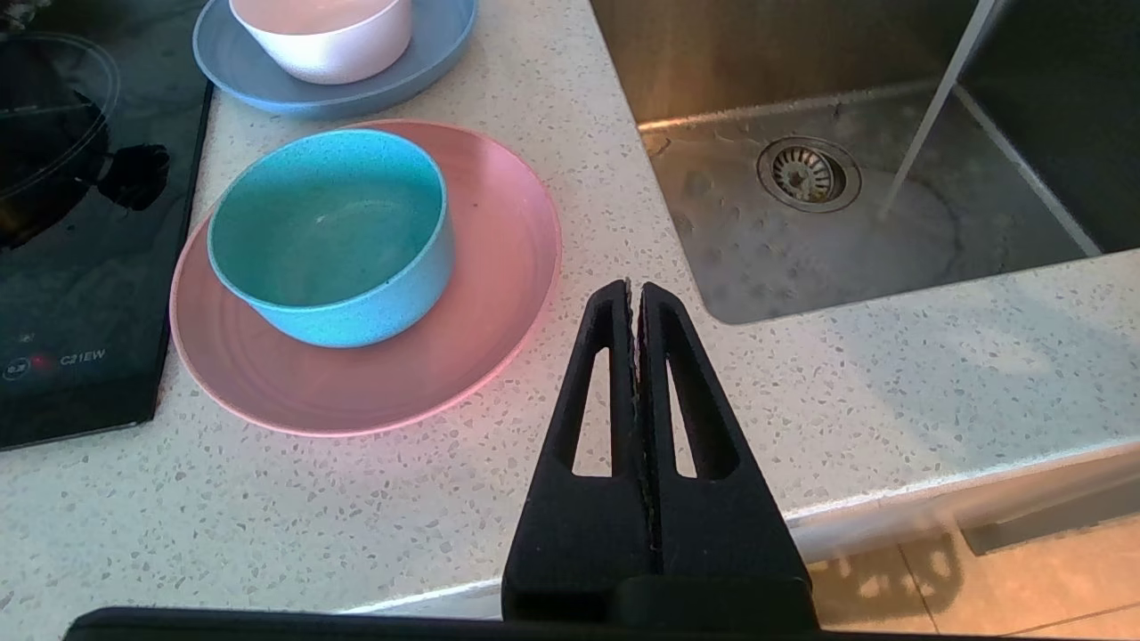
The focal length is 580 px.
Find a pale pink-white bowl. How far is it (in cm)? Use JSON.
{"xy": [334, 41], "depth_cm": 36.9}
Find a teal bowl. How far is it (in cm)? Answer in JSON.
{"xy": [330, 241], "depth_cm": 32.9}
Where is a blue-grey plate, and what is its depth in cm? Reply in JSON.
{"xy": [235, 63], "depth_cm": 39.7}
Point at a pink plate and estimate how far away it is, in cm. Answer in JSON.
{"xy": [306, 390], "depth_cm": 29.4}
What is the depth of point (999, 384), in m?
0.295
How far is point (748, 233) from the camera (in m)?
0.640
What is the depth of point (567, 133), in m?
0.390
